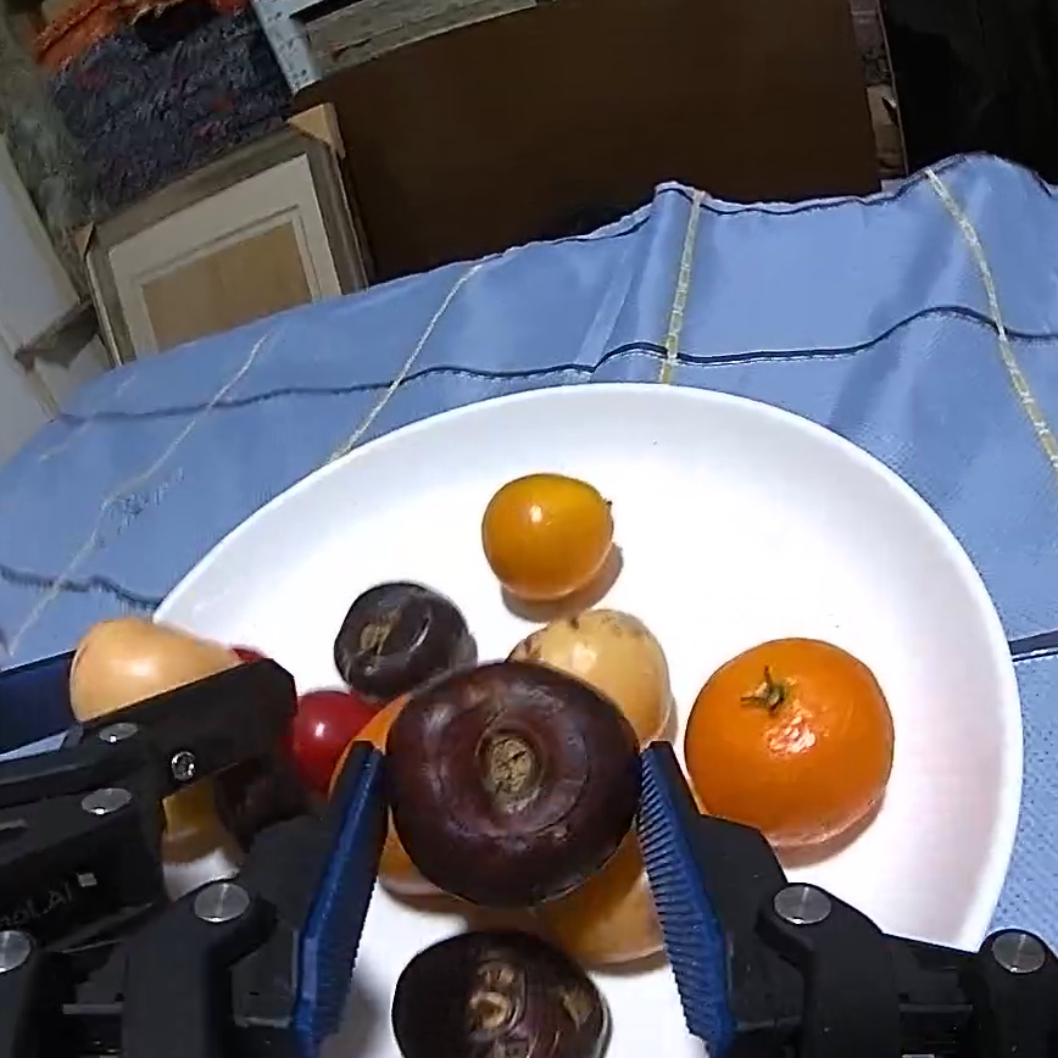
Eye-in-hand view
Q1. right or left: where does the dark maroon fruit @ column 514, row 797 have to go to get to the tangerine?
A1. right

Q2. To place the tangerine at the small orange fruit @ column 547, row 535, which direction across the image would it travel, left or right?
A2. left

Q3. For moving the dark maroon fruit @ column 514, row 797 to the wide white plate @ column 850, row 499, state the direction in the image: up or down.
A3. up

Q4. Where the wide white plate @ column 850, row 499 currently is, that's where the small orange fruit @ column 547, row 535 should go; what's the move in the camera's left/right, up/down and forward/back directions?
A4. right 8.3 cm, up 1.0 cm and back 1.6 cm

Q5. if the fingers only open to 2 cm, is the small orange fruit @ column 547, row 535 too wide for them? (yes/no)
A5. yes

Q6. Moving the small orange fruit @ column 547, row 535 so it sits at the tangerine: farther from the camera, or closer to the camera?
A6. closer

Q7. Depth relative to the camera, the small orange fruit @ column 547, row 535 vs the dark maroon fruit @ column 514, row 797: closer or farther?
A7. farther

